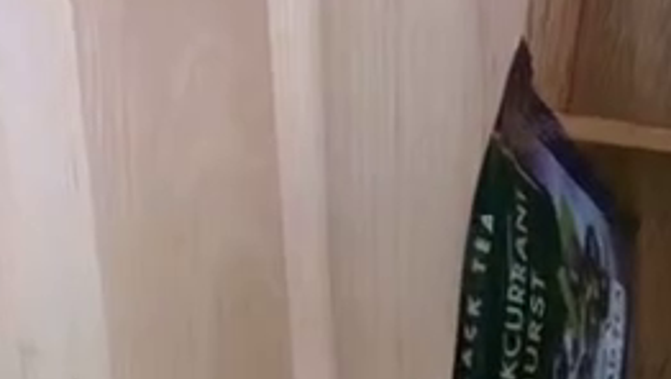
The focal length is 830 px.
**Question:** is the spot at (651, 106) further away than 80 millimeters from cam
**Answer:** Yes

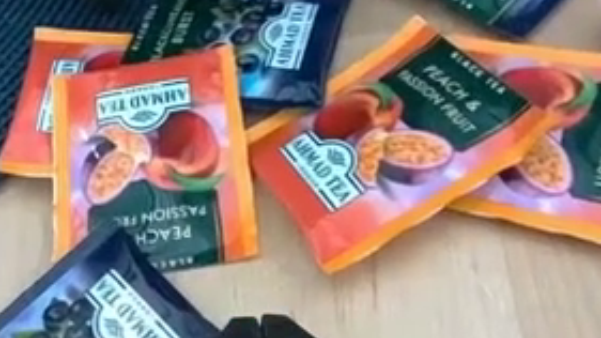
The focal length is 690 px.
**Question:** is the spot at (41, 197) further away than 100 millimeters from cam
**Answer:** Yes

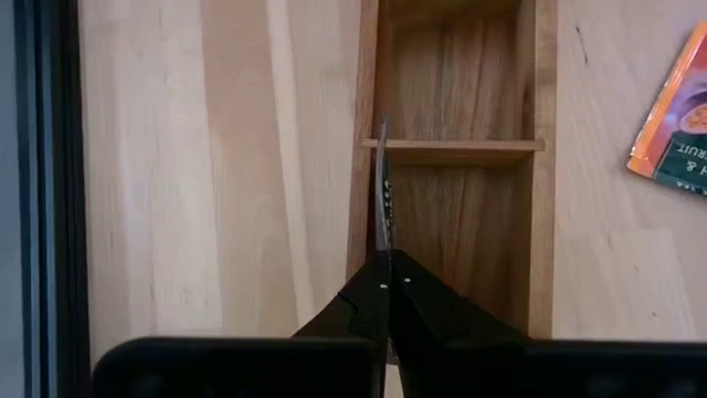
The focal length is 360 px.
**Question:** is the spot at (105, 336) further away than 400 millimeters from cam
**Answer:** No

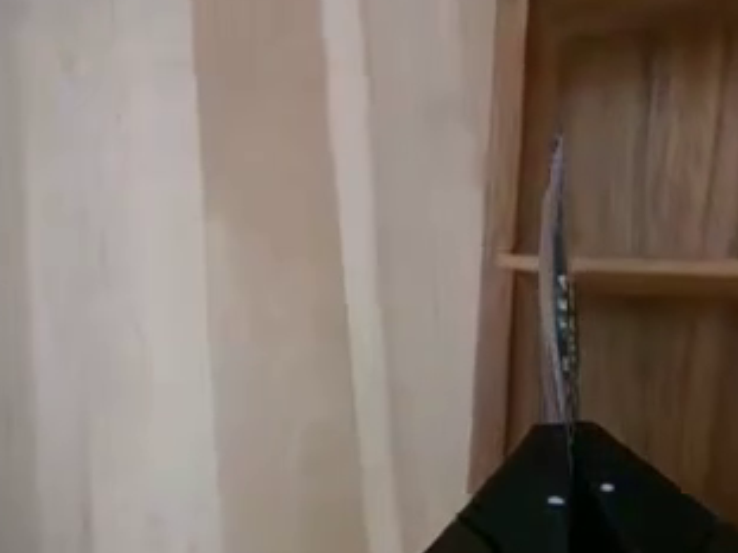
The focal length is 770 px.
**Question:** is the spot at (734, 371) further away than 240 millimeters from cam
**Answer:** No

